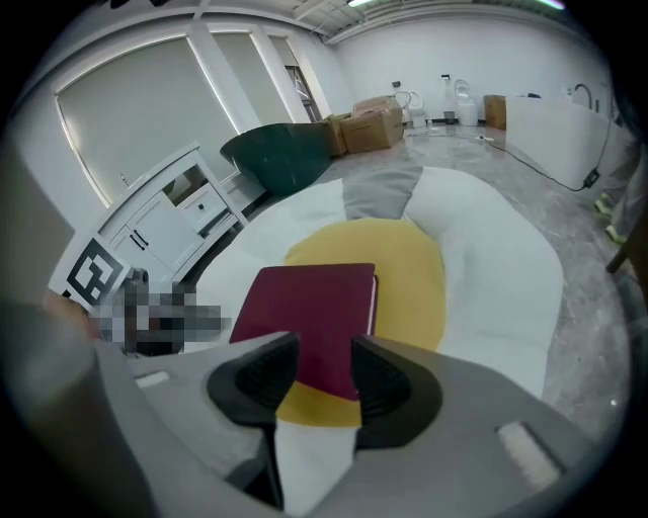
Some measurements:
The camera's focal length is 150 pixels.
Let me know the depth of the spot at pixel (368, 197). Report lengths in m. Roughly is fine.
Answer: 0.39 metres
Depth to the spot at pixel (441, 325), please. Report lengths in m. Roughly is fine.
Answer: 0.14 metres
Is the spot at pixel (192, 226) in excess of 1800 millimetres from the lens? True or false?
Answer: false
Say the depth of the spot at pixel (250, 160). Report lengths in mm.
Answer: 991 millimetres
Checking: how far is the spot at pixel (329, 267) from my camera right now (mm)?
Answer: 205 millimetres
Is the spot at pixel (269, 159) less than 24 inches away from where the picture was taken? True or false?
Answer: false
